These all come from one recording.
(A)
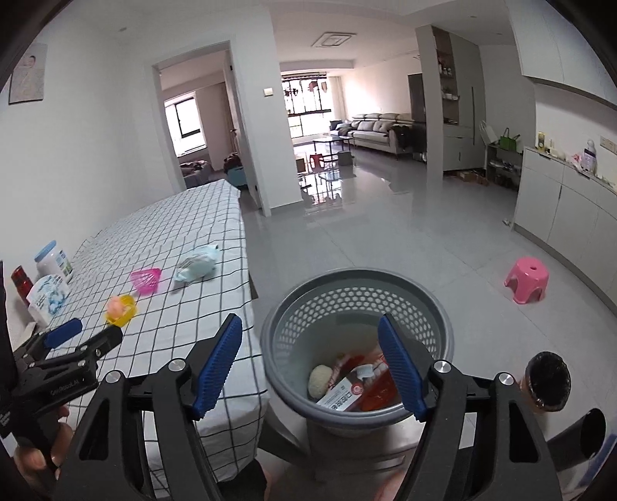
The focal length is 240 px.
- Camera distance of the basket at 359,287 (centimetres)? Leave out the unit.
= 41.5
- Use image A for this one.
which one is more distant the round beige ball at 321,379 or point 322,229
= point 322,229
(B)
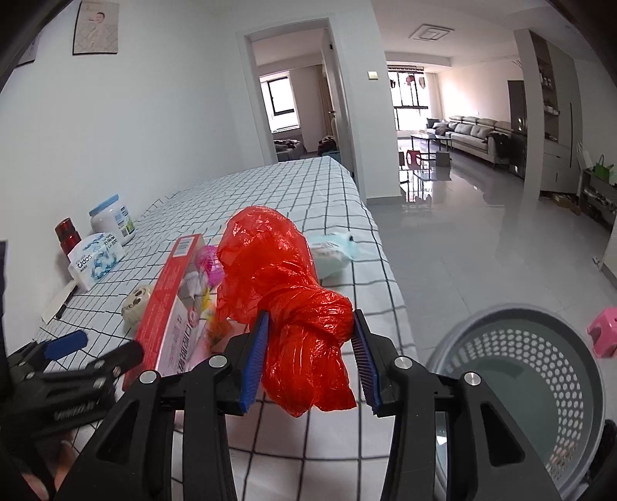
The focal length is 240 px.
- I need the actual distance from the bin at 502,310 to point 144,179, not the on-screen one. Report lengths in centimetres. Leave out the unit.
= 124.5
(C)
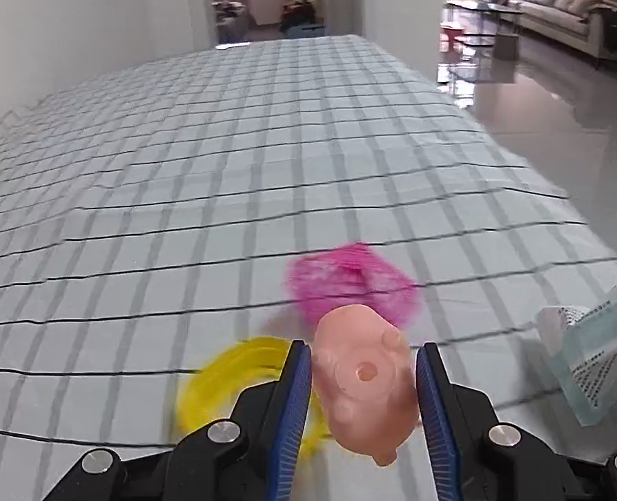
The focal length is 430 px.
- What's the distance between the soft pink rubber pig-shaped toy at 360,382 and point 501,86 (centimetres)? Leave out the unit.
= 325.1
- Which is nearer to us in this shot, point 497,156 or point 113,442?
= point 113,442
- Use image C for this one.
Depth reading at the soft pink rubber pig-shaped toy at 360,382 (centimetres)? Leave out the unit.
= 12.0
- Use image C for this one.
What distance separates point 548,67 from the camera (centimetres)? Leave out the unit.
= 324.7
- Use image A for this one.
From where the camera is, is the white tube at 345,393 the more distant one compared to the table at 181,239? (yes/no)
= No
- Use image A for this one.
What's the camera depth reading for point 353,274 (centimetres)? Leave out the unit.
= 40.4
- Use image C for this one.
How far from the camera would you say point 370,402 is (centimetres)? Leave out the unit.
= 11.6
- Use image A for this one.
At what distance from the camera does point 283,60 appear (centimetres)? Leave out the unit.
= 424.3
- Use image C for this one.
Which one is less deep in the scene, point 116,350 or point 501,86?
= point 116,350
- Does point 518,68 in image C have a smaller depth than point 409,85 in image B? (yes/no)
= Yes
